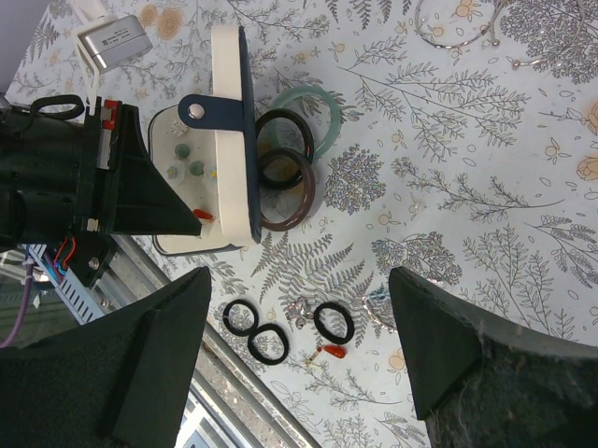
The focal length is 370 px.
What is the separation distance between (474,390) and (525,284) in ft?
0.778

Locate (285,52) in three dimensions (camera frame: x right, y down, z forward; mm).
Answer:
(-17, -179, 370)

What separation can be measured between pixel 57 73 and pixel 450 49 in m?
0.529

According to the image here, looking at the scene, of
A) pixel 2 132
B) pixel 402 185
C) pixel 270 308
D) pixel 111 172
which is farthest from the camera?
pixel 270 308

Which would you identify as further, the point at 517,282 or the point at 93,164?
the point at 517,282

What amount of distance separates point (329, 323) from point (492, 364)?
270 mm

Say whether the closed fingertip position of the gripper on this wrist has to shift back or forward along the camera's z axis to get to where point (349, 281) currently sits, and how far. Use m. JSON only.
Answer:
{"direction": "forward", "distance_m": 0.179}

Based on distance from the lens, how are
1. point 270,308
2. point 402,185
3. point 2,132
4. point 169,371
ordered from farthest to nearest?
point 270,308 → point 402,185 → point 2,132 → point 169,371

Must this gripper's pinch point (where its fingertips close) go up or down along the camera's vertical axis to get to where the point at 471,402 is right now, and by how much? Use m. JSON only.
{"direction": "down", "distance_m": 0.019}

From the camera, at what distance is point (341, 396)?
1.065 feet

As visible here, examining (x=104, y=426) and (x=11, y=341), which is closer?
(x=104, y=426)

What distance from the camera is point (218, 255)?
0.387m

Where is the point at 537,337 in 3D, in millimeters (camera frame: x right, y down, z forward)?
(51, 24, 78)

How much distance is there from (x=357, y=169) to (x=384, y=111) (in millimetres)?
56

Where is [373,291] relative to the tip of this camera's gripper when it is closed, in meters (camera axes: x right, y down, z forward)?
(0.063, 0.037, 0.170)

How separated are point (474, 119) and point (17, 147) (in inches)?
12.99

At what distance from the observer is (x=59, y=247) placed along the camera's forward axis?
1.549 feet

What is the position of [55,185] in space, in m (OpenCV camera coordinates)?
(-0.167, -0.029, 0.245)

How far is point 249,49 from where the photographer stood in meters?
0.388

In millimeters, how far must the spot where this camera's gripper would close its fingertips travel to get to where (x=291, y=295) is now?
206

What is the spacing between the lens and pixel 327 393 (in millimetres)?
330

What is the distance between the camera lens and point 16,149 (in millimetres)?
230

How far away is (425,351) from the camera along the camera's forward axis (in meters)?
0.107

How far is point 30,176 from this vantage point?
23.6 cm

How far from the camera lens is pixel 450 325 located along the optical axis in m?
0.089

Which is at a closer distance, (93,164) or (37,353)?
(37,353)

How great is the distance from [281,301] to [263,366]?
6.7 cm
